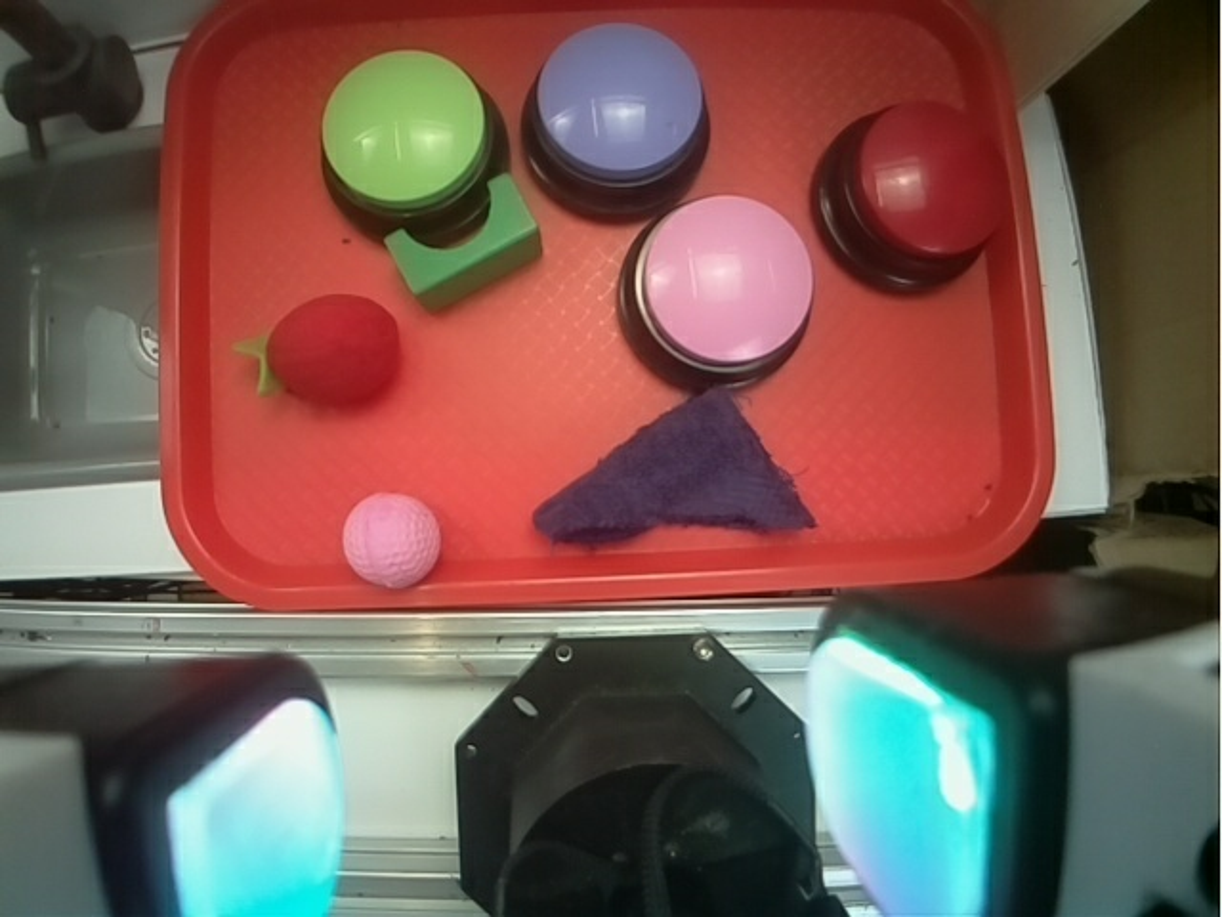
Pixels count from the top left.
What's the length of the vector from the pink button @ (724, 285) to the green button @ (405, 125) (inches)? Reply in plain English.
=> The distance is about 5.9in.
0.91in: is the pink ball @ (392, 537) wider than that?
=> Yes
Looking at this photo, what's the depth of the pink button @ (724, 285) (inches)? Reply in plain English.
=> It's about 10.4in away.
